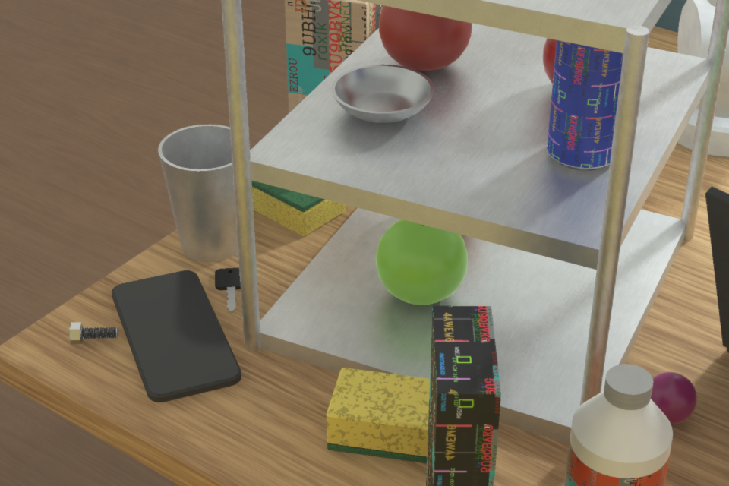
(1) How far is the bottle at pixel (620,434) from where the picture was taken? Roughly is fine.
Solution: 846 mm
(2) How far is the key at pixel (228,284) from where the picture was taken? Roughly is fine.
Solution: 1154 mm
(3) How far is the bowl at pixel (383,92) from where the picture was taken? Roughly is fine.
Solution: 1063 mm
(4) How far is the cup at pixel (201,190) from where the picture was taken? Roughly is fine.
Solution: 1132 mm
